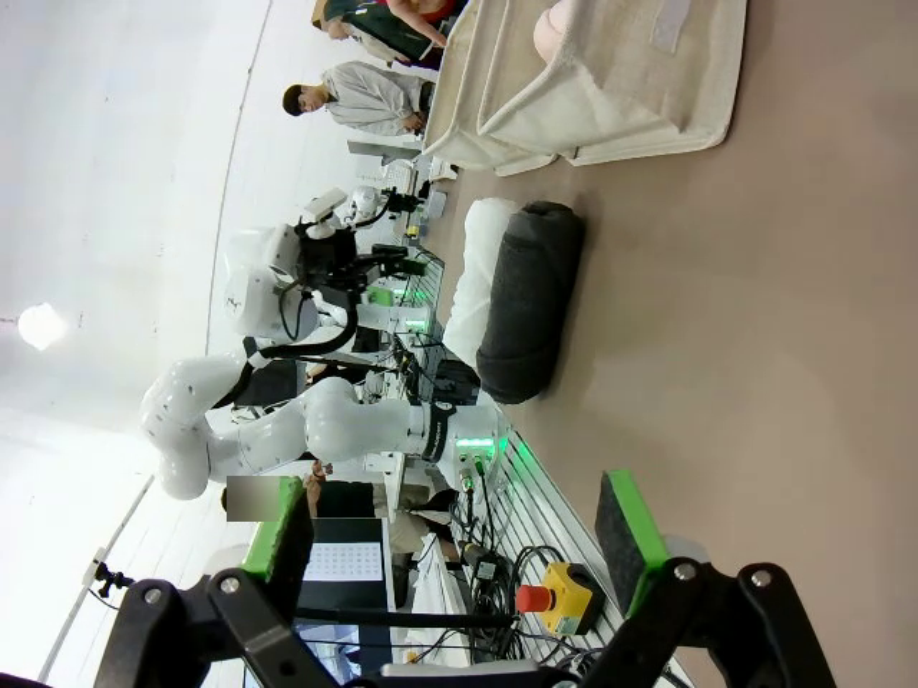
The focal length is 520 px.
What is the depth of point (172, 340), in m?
3.991
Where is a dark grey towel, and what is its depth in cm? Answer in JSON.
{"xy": [542, 240], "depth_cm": 48.6}
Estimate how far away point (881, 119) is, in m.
0.180
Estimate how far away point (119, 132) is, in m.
3.452
